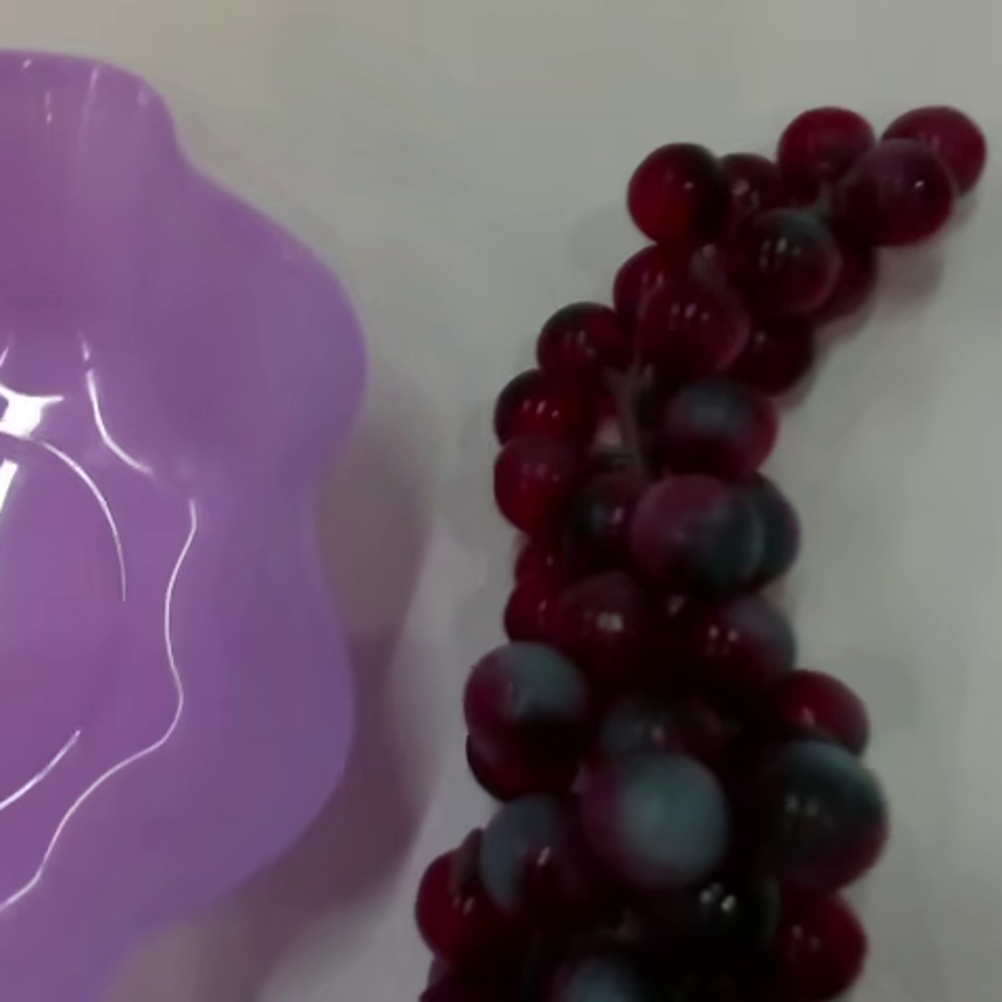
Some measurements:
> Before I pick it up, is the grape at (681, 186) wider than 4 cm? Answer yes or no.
no
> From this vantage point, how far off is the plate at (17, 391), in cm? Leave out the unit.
28.0
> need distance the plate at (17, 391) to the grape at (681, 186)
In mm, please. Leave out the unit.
146
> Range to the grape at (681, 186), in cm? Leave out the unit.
23.0
